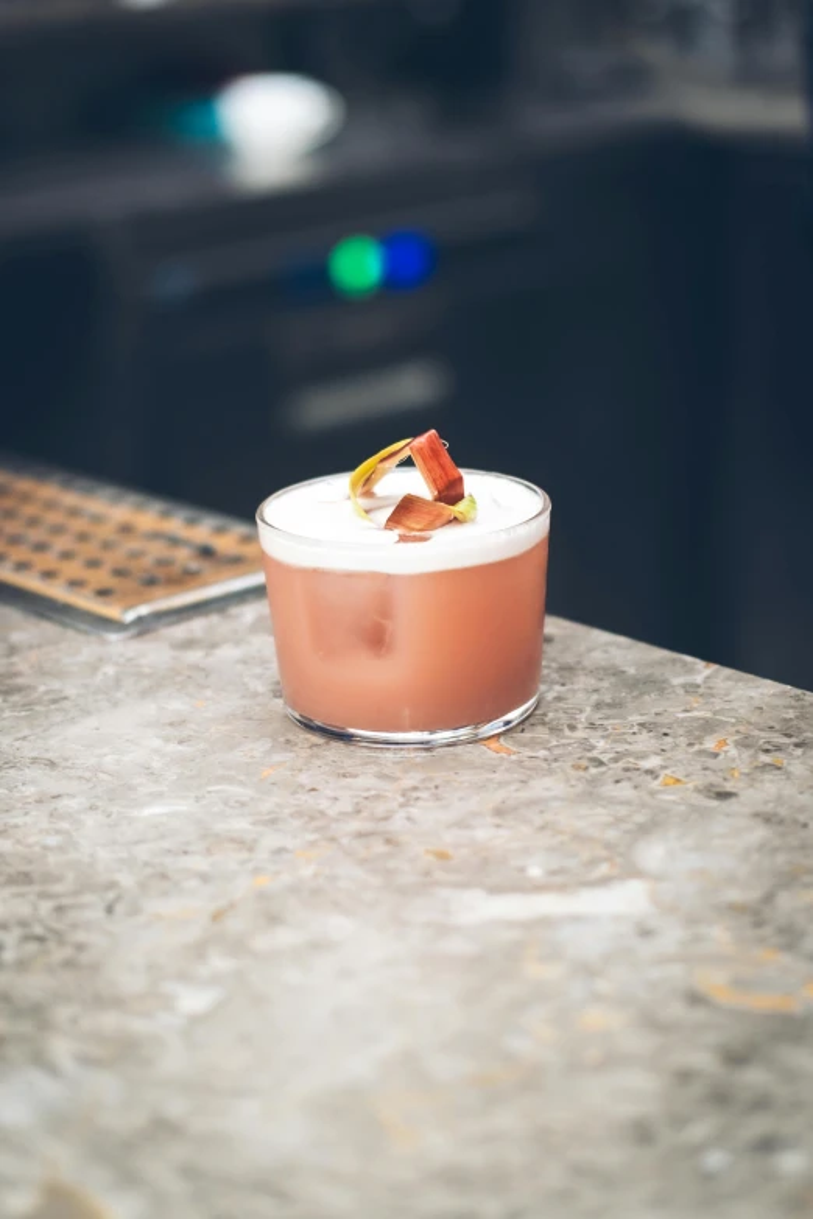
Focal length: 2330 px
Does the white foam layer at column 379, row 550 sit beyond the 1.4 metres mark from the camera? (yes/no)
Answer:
no
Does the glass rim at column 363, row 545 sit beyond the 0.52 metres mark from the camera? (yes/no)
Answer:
yes
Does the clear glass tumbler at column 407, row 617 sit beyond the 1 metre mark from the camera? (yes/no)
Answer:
no
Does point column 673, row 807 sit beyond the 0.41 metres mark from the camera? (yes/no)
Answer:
yes
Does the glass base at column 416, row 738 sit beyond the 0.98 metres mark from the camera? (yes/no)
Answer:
no
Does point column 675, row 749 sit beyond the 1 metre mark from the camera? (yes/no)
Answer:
no
